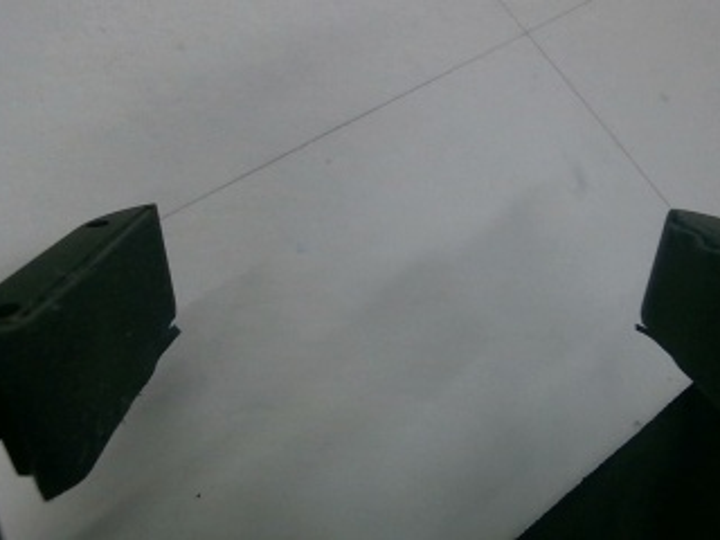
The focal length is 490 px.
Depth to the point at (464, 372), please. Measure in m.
0.117 m.
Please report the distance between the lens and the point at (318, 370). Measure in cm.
11.4 cm.
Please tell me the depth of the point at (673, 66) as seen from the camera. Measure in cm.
15.3 cm.
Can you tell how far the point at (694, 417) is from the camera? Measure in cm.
11.2 cm.
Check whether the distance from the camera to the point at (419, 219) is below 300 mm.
Yes.
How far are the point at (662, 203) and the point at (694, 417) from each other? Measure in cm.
6.1 cm.
